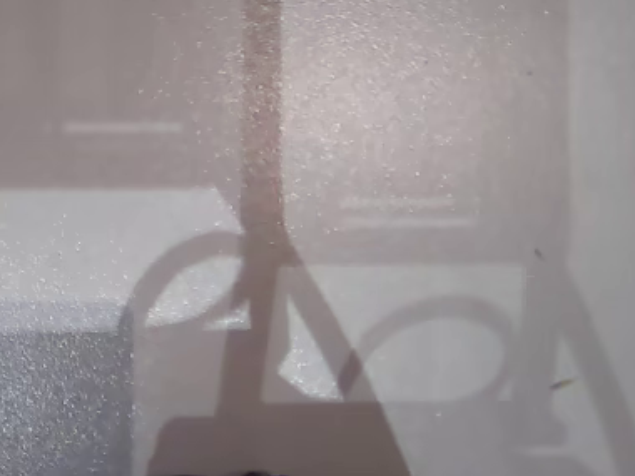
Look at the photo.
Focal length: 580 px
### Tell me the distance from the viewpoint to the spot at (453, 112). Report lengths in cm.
8.3

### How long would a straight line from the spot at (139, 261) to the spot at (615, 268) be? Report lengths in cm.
6.6

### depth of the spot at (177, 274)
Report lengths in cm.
7.6

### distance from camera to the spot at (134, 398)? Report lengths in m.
0.076

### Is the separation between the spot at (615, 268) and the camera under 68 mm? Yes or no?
no

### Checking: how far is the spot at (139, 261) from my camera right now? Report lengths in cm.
7.5

